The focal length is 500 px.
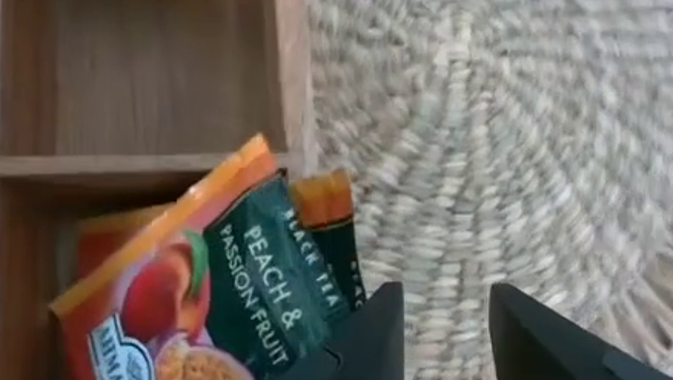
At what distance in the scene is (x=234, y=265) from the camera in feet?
0.37

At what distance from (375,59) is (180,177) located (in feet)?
0.33

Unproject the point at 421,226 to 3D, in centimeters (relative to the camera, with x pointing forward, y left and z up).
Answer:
(18.6, -3.2, -1.4)

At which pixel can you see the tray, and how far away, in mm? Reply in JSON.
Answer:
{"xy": [139, 57], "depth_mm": 171}

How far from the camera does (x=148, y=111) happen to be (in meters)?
0.17

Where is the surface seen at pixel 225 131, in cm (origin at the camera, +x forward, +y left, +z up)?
(17.0, 3.6, 1.9)

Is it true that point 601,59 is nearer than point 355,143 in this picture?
No

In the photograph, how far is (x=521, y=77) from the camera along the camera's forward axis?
0.687ft

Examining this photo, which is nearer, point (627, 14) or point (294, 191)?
point (294, 191)

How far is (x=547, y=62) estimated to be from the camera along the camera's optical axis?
214mm

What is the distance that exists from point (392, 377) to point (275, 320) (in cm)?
3.5

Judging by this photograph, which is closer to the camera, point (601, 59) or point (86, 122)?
point (86, 122)

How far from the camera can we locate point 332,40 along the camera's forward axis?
0.20m

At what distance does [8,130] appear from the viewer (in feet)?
0.41

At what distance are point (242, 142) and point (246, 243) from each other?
0.211 feet

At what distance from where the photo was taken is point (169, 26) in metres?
0.17

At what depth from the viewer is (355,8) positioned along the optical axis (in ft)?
0.66

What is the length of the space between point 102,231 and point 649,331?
0.679ft
